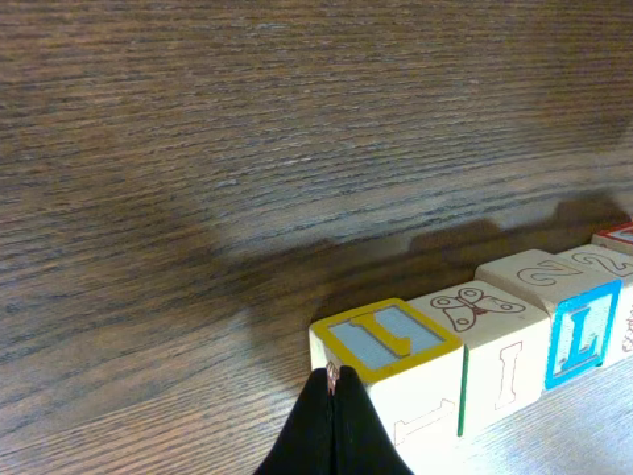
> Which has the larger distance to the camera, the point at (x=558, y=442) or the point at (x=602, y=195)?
The point at (x=558, y=442).
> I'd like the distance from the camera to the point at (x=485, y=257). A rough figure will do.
140 mm.
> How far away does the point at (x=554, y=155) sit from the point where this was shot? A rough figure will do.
141 mm.
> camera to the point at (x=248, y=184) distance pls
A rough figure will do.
100 mm.
